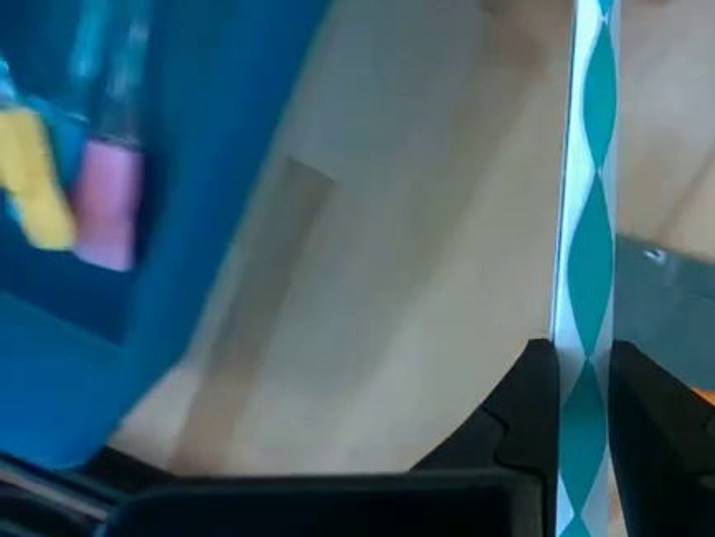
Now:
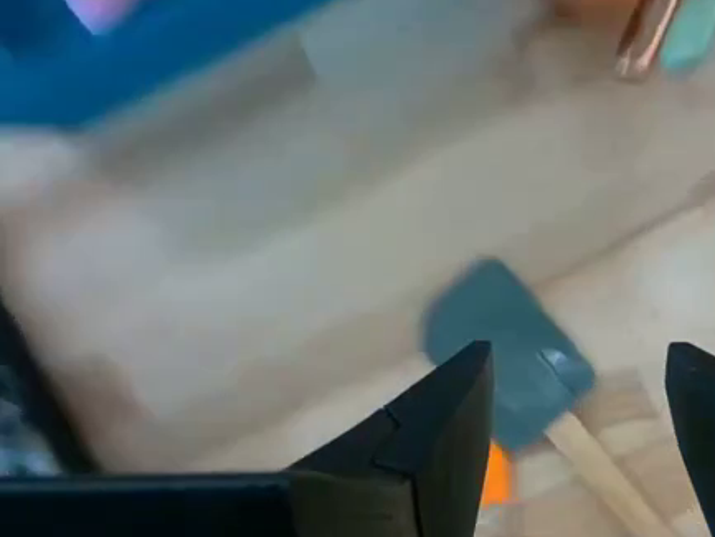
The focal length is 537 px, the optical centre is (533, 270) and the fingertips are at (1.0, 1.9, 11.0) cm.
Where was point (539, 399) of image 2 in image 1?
out of view
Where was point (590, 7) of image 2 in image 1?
out of view
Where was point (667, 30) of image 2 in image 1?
out of view
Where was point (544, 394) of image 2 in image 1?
out of view
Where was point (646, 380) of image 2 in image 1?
out of view
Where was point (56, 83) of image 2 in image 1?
[143, 348]
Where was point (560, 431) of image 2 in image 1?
out of view
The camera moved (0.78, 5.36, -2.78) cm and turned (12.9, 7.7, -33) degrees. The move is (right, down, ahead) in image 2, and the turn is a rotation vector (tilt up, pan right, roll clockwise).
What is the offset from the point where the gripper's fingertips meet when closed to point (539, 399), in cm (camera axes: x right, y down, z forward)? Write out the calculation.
In image 1: out of view, so can't triangulate
Depth by eye ≈ 27.2 cm
Right of the camera = (x − centre x) × depth ÷ focal length = (539 − 533) × 27.2 ÷ 537 = 0.3 cm
Down from the camera = (y − centre y) × depth ÷ focal length = (399 − 270) × 27.2 ÷ 537 = 6.5 cm
Offset = (right, down, depth) − fingertips = (0.3, 6.5, 27.2) − (1.0, 1.9, 11.0) = (-0.7, 4.6, 16.2) cm
Would the fingertips close on that exact spot? no
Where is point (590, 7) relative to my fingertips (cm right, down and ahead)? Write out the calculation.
In image 1: out of view, so can't triangulate
Depth by eye ≈ 24.1 cm
Right of the camera = (x − centre x) × depth ÷ focal length = (590 − 533) × 24.1 ÷ 537 = 2.6 cm
Down from the camera = (y − centre y) × depth ÷ focal length = (7 − 270) × 24.1 ÷ 537 = -11.8 cm
Offset = (right, down, depth) − fingertips = (2.6, -11.8, 24.1) − (1.0, 1.9, 11.0) = (1.6, -13.7, 13.1) cm
Would the fingertips close on that exact spot? no
